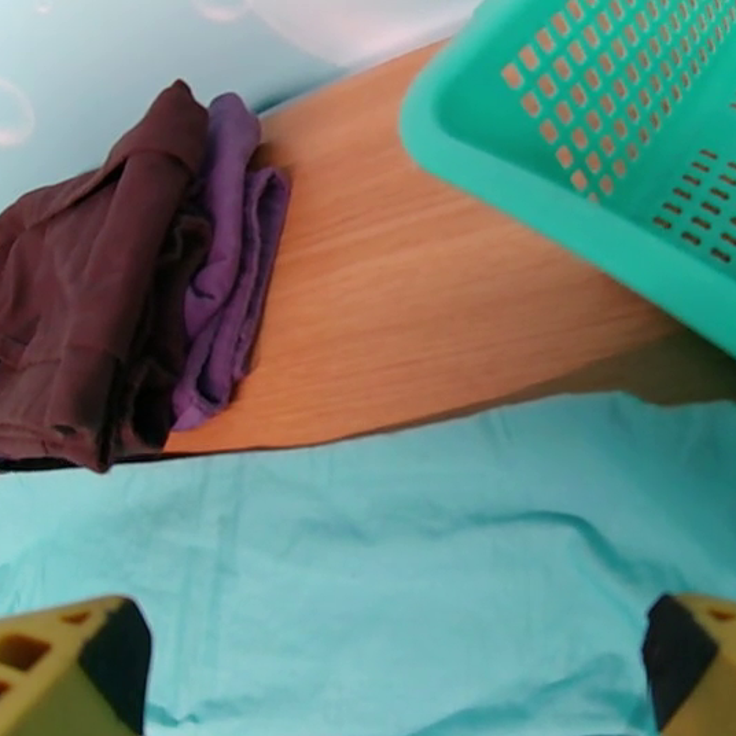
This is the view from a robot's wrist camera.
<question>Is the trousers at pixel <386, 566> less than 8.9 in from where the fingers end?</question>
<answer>Yes</answer>
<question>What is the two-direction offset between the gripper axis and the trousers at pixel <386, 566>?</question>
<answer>0.3 in left, 3.9 in down</answer>
